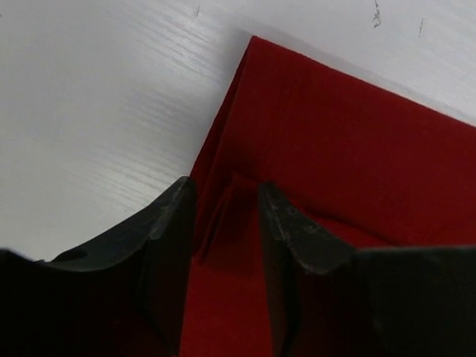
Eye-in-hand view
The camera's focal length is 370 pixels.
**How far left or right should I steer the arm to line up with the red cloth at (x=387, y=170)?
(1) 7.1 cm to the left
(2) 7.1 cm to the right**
2

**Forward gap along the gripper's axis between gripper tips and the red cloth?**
1.3 cm.

